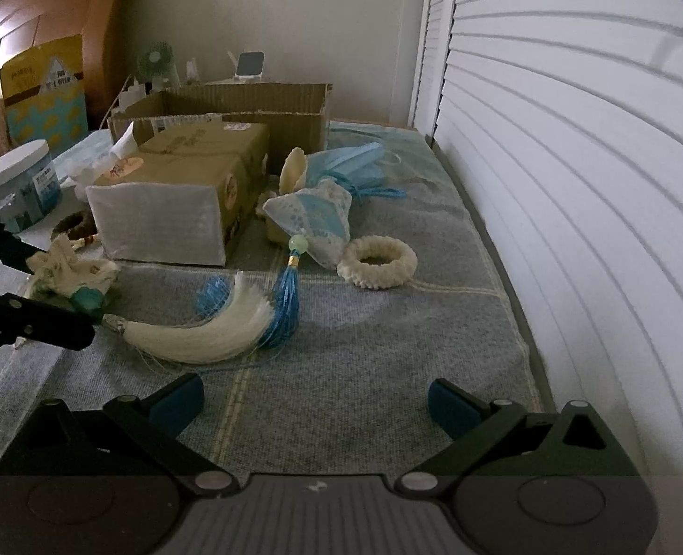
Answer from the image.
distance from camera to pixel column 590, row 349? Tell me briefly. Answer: Close to 14.0 cm.
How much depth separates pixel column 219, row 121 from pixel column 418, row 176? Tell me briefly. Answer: Roughly 5.1 cm farther from the camera.
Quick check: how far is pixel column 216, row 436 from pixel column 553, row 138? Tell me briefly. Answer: About 25.7 cm, straight-line.
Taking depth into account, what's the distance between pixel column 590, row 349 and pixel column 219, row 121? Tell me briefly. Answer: 32.9 cm or so.
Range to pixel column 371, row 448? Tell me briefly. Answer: Its depth is about 13.3 cm.
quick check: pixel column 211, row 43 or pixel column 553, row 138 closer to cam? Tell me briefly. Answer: Pixel column 553, row 138 is nearer the lens.
